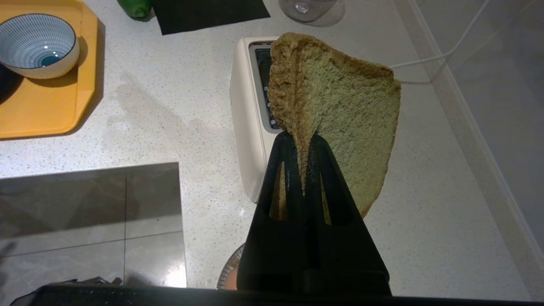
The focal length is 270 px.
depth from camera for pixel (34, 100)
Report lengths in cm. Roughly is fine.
Around 47 cm.
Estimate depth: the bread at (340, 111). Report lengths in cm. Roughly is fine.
Around 13 cm.
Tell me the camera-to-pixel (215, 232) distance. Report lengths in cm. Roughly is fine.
Around 44 cm.
